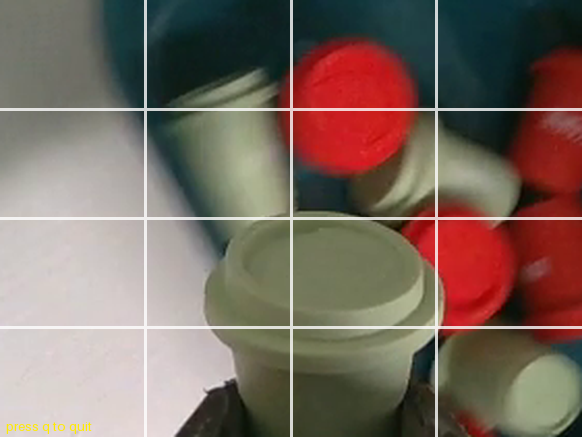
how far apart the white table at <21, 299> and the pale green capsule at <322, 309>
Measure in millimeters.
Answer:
154 mm.
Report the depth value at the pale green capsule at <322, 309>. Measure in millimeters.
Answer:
115 mm.
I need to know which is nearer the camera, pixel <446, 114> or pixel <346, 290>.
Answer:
Pixel <346, 290>.
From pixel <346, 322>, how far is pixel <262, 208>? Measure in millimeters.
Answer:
124 mm.
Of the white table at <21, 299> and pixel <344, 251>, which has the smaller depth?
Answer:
Pixel <344, 251>.
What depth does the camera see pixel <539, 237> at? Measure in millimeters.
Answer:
261 mm.
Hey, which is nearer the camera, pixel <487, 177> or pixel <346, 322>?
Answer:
Pixel <346, 322>.
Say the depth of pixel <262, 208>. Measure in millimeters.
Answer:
236 mm.
